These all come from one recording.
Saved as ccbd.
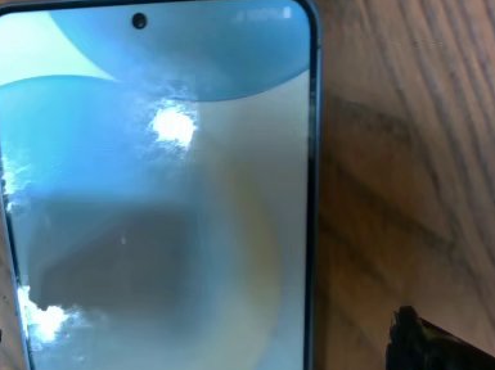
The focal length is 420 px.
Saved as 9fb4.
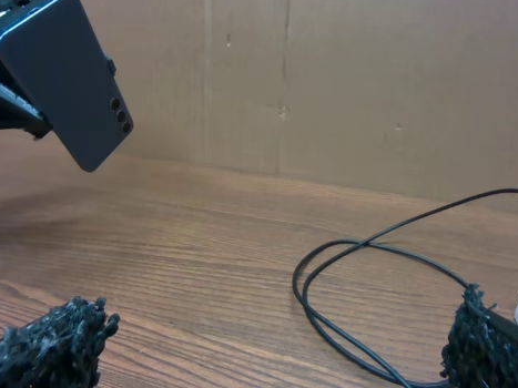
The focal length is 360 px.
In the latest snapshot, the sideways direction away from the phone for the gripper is right.
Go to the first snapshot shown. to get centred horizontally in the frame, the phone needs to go right.
